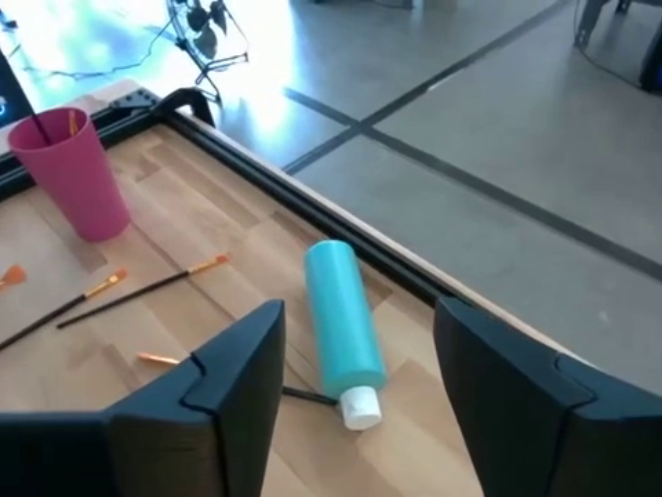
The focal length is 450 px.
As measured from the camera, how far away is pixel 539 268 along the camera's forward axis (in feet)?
4.88

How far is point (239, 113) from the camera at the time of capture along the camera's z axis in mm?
2276

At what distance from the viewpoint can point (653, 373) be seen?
121.8 centimetres

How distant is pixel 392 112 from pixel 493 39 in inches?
38.70

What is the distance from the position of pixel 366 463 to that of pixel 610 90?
96.88 inches

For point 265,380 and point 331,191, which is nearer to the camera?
point 265,380

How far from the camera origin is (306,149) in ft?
6.65

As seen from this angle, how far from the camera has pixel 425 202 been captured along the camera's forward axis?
5.699 feet

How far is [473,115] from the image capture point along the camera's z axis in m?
2.12

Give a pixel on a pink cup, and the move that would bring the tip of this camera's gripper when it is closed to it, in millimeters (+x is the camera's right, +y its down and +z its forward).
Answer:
[75, 173], offset (-260, -91, 325)

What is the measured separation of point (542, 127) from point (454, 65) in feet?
2.28

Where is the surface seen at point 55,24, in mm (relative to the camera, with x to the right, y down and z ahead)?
(-2049, -1668, 3281)

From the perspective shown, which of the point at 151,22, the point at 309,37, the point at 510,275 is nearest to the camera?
the point at 510,275

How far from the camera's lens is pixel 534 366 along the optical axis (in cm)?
7.1

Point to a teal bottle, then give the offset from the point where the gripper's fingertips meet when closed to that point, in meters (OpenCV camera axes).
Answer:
(344,320), offset (0.000, 0.039, 0.246)

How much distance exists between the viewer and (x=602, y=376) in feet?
0.23

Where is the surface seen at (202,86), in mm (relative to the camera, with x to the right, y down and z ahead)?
(-720, -905, 2488)

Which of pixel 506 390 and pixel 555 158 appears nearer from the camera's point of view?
pixel 506 390

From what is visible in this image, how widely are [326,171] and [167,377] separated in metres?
1.87
